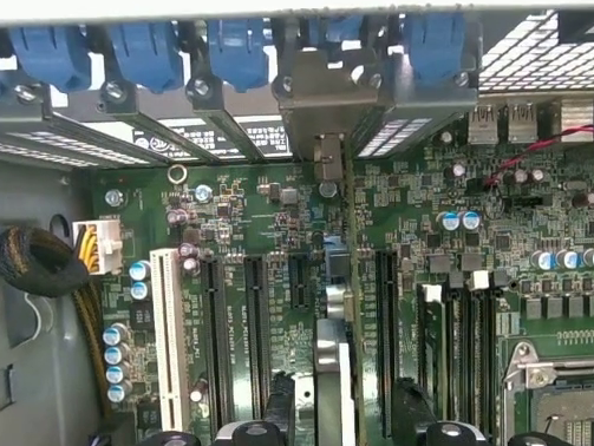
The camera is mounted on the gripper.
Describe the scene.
The inside of a metal computer case is seen from above, with a green circuit board covered in slots, capacitors and connectors. An expansion card stands upright near the middle, and a row of blue clips runs along the top. Dark gripper parts show at the bottom edge.
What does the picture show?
It shows the inside of an open desktop computer with a green circuit board and expansion slots.
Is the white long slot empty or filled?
The long white slot is empty.
Please determine how far apart the spot at [123, 142] and the point at pixel [335, 434] are. [inches] Tell me briefly.
They're about 5 in apart.
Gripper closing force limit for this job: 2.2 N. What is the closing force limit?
The closing force limit is 2.2 N.
From where this photo was taken, how far away is the point at pixel [335, 434], in inches? Tell me briefly.
6 in from the camera.
